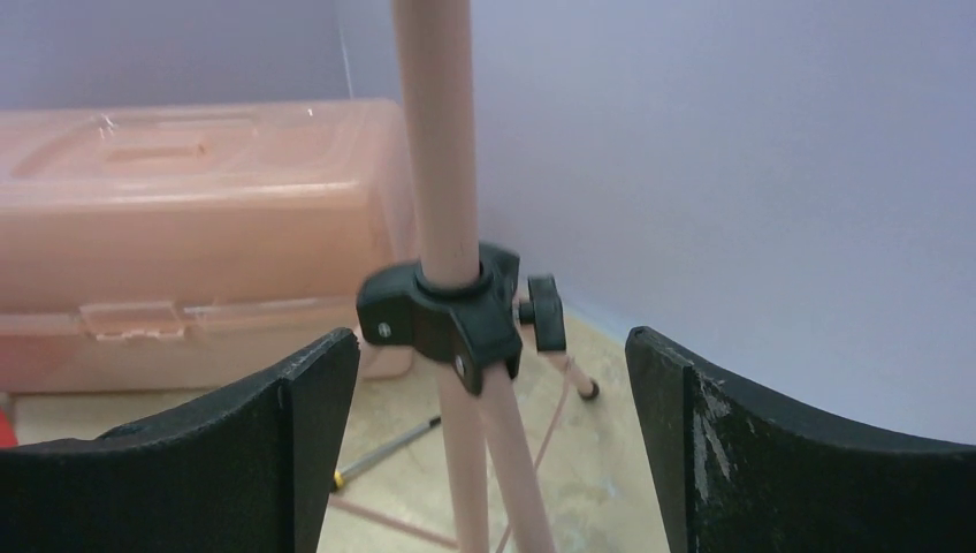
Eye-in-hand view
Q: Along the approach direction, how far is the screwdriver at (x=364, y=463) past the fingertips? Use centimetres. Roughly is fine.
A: ~6 cm.
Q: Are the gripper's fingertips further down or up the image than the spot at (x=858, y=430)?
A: Up.
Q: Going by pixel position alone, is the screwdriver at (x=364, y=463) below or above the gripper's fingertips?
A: Below.
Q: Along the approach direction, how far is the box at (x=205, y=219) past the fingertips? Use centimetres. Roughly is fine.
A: ~18 cm.
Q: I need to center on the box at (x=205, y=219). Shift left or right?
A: Left.
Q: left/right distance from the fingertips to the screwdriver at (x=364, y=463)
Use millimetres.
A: Left 110 mm.
